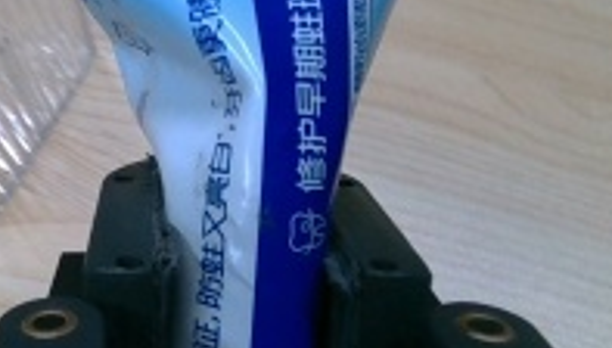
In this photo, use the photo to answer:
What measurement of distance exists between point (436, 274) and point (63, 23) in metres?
0.138

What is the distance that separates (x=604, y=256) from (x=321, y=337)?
0.504 feet

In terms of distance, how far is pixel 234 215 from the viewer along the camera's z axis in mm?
77

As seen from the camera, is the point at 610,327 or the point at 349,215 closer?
the point at 349,215

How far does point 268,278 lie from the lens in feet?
0.258

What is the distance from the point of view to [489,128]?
0.761 feet

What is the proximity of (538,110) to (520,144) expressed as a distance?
0.015m

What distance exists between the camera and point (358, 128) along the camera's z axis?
0.231 m

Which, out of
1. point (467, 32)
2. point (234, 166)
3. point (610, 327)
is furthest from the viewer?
point (467, 32)

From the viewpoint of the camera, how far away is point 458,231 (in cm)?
21.5

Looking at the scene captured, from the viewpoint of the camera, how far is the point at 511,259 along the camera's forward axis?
0.212 m

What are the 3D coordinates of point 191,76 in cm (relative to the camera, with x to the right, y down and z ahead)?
(-1.3, -1.1, 7.7)

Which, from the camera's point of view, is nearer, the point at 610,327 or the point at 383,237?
the point at 383,237

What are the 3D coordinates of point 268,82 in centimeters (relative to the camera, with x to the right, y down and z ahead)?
(-0.4, -1.0, 7.5)

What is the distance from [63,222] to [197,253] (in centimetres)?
14.6

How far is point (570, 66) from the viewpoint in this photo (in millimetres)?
244

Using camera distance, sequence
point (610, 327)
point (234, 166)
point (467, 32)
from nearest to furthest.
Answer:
point (234, 166)
point (610, 327)
point (467, 32)

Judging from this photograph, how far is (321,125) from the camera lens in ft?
0.254

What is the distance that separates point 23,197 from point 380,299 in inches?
6.68

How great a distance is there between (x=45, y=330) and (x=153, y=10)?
0.122 ft

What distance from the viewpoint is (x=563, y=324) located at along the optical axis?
0.205 metres

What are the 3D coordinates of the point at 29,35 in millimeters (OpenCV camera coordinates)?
(-82, -41, 190)
